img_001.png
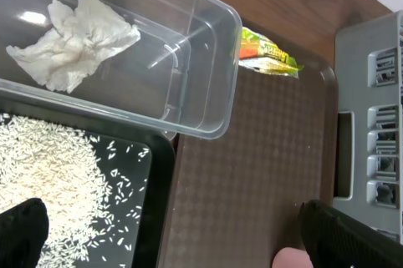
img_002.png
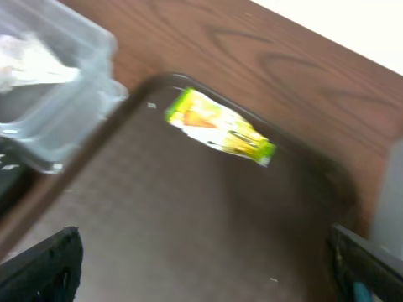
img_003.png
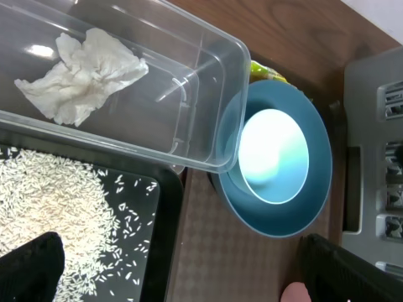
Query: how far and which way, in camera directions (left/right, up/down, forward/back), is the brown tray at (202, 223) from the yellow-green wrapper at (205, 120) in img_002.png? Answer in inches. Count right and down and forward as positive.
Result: -0.2, 4.6, -1.3
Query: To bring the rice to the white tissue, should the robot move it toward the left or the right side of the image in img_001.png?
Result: right
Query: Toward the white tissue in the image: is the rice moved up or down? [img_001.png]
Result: up
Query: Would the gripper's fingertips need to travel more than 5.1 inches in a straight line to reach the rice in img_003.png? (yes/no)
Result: Yes
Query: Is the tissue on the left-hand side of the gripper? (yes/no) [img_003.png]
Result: Yes
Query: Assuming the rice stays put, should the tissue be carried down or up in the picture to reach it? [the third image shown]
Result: down
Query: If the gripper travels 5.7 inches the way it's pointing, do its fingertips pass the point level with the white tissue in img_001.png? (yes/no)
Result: No
